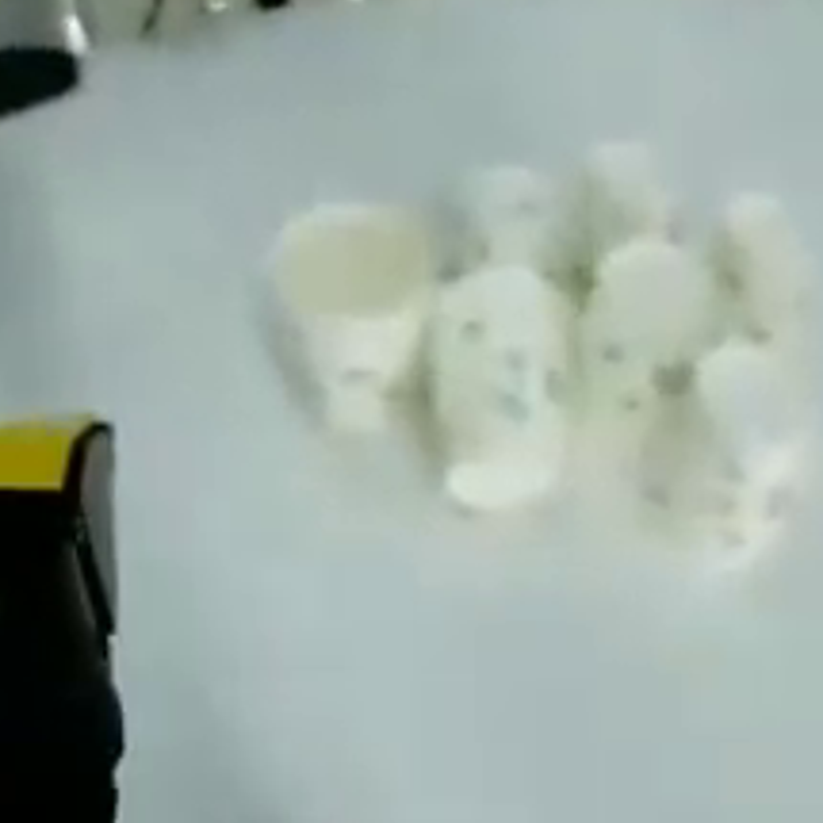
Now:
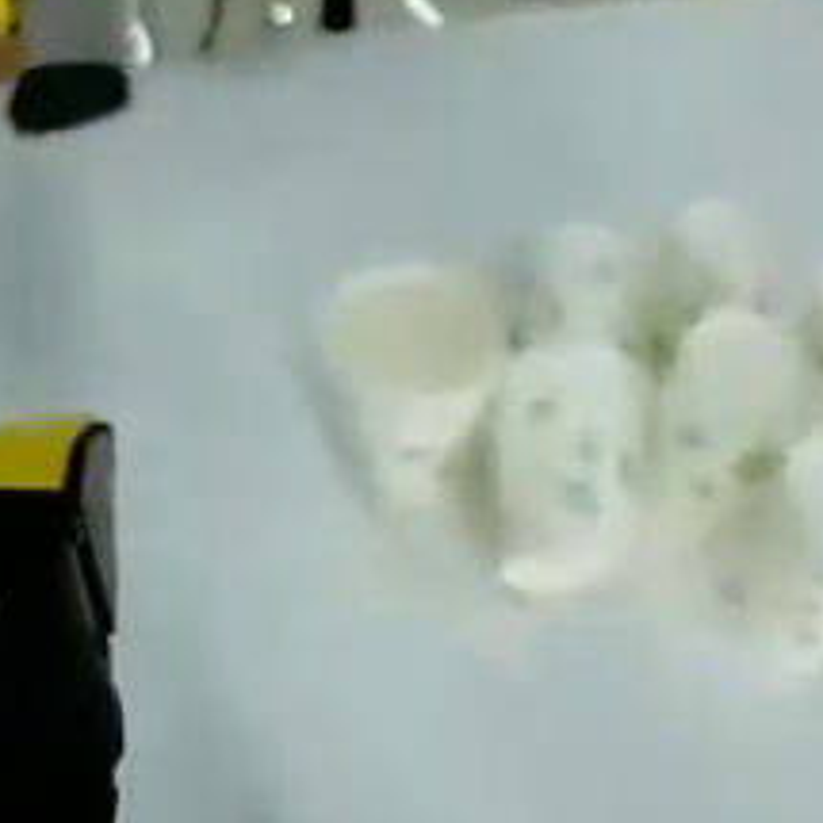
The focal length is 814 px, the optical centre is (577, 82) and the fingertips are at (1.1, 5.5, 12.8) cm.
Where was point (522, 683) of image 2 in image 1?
[468, 585]
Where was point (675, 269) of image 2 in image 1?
[594, 207]
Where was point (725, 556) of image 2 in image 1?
[649, 462]
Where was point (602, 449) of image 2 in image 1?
[529, 361]
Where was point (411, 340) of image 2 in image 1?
[349, 271]
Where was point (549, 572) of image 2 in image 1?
[491, 484]
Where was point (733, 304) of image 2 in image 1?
[646, 235]
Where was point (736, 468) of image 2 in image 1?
[656, 383]
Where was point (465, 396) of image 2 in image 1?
[400, 320]
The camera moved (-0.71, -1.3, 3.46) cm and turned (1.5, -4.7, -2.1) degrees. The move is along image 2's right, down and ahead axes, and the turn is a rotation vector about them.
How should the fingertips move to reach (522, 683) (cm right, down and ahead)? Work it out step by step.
Match in image 1: (468, 585)
Lens distortion: too large to triangulate
Estimated depth: about 23.5 cm
Right of the camera: about -2.0 cm
Down from the camera: about 21.8 cm
From the fingertips = (right, down, depth) - fingertips = (-2.0, 21.8, 23.5) - (1.1, 5.5, 12.8) = (-3.1, 16.3, 10.7) cm
Would the fingertips close on that exact spot? no
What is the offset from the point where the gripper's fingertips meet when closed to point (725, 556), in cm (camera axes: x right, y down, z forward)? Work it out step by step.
Match in image 1: (649, 462)
Lens distortion: too large to triangulate
Estimated depth: about 27.2 cm
Right of the camera: about 5.7 cm
Down from the camera: about 18.4 cm
From the fingertips = (right, down, depth) - fingertips = (5.7, 18.4, 27.2) - (1.1, 5.5, 12.8) = (4.6, 12.9, 14.4) cm
Would the fingertips close on that exact spot? no
